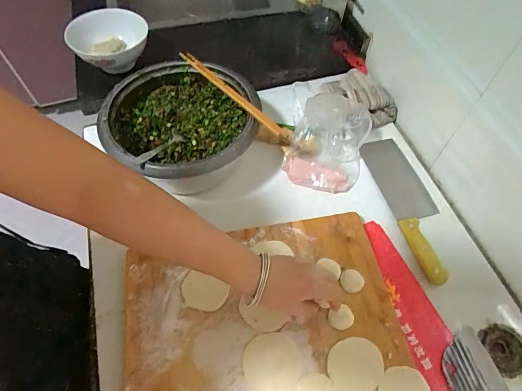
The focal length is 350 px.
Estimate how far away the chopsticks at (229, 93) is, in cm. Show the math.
Edge pixels: (180, 52), (286, 137)
Actual size: about 22.8 cm
Size in pixels = sqrt((286 - 180)^2 + (137 - 52)^2) = 136 px
Depth = focal length * actual size / size in pixels = 350 * 22.8 / 136 = 58.7 cm
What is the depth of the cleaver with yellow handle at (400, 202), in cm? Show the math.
Edge pixels: (375, 141), (448, 280)
Actual size: about 27.0 cm
Size in pixels = sqrt((448 - 375)^2 + (280 - 141)^2) = 157 px
Depth = focal length * actual size / size in pixels = 350 * 27.0 / 157 = 60.2 cm
